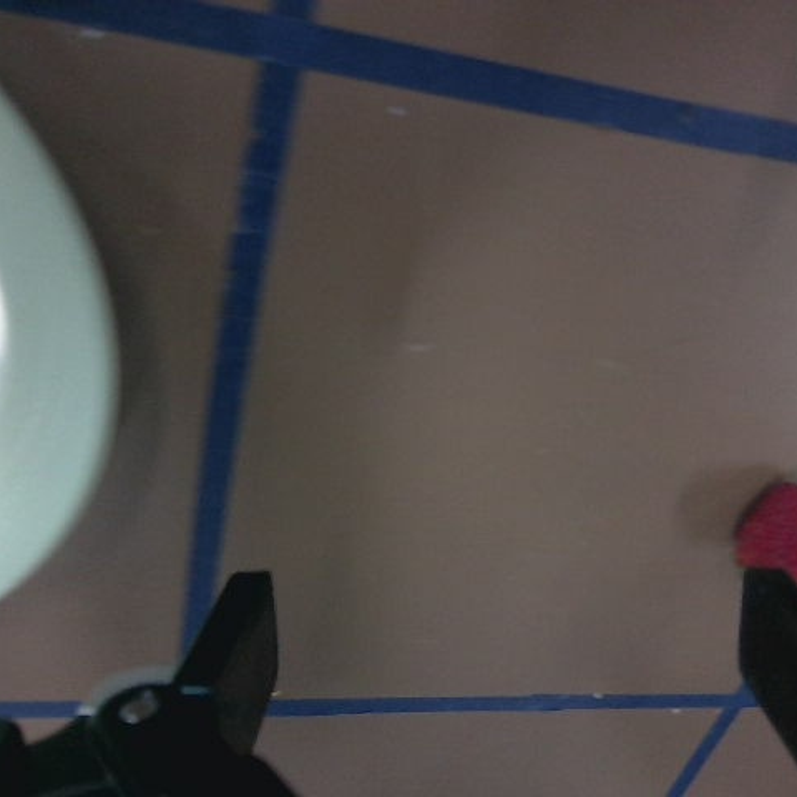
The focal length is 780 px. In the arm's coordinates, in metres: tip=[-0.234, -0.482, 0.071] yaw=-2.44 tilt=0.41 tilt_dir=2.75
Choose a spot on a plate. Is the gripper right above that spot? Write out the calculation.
Plate: at (10, 347)
Spot straight below the gripper: (439, 381)
Gap right in the picture ≈ -0.107 m
Gap up in the picture ≈ 0.030 m
Picture right, in the arm's axes = (cos(yaw), sin(yaw)) = (cos(-2.44), sin(-2.44)) = (-0.764, -0.645)
Picture up, in the arm's axes = (-sin(yaw), cos(yaw)) = (0.645, -0.764)
Move = gap right · picture right + gap up · picture up = -0.107 · (-0.764, -0.645) + 0.030 · (0.645, -0.764) = (0.101, 0.046) m
Target = tip + move = (-0.234, -0.482) + (0.101, 0.046) = (-0.133, -0.436) m
Distance to move = √(0.101² + 0.046²) = 0.111 m
Lined up (within 0.02 m)? 0.111 ≥ 0.02, so no
